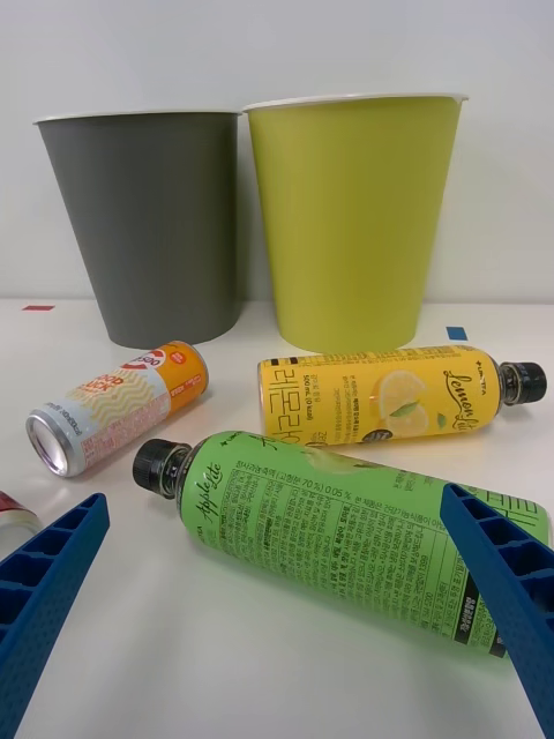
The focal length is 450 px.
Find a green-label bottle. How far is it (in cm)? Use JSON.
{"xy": [334, 520], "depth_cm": 19.3}
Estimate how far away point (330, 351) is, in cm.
46.8
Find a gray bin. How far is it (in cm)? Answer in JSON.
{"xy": [144, 226], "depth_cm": 43.2}
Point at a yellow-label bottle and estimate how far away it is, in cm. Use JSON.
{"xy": [386, 397], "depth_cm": 29.8}
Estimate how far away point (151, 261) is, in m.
0.451
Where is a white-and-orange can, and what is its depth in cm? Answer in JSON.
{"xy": [115, 404], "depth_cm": 31.3}
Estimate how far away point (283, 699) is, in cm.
18.3
